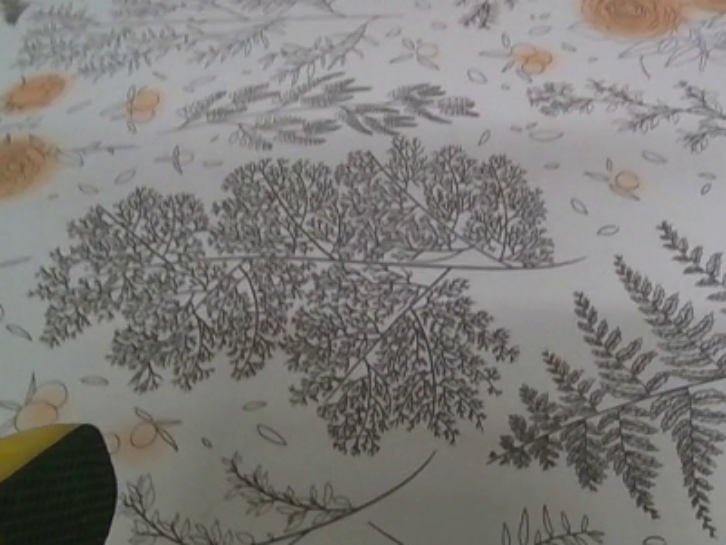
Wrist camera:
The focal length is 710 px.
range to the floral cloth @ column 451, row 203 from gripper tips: 13.6 centimetres
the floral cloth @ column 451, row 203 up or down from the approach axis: down
